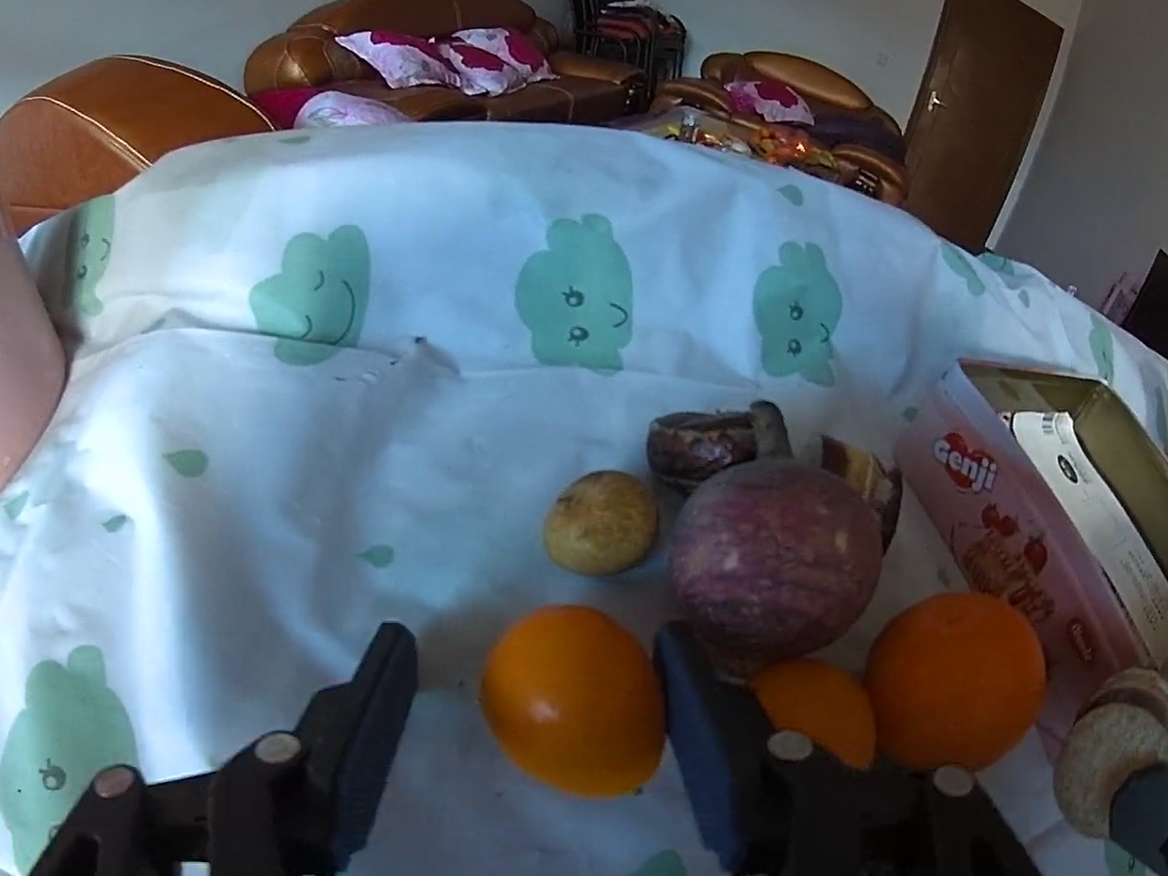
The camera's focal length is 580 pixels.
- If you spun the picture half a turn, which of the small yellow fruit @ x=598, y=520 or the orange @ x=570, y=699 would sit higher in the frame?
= the orange
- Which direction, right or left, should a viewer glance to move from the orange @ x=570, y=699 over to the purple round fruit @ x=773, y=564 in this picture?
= right
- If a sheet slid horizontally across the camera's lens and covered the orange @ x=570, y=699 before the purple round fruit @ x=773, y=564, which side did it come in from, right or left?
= left
